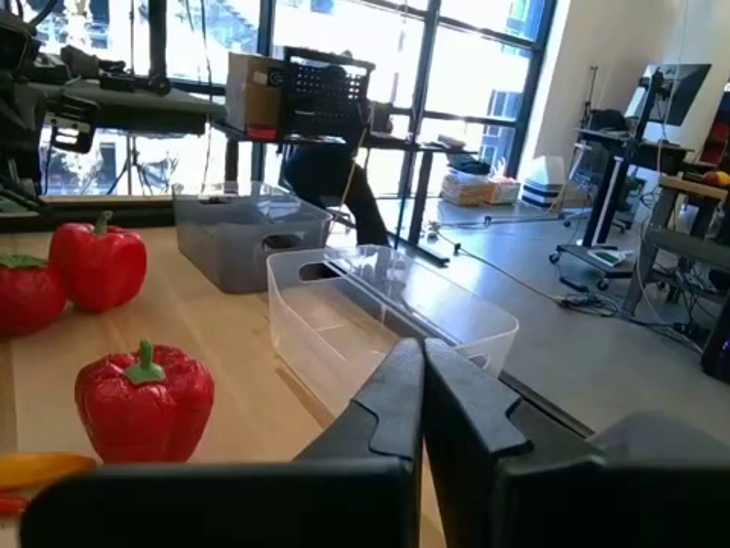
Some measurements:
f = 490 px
Q: Tell me the gap between the fingertips and the grey basket at 253,233. [cm]
A: Approximately 43.6 centimeters.
Q: How would you describe where the green stem at 145,372 is, relative to the fingers, on all three gripper axes in cm?
A: Go 14.2 centimeters left, 9.0 centimeters down and 14.1 centimeters forward.
Q: Is the red bell pepper at 15,289 on the left or right of the gripper as seen in the photo?
A: Left!
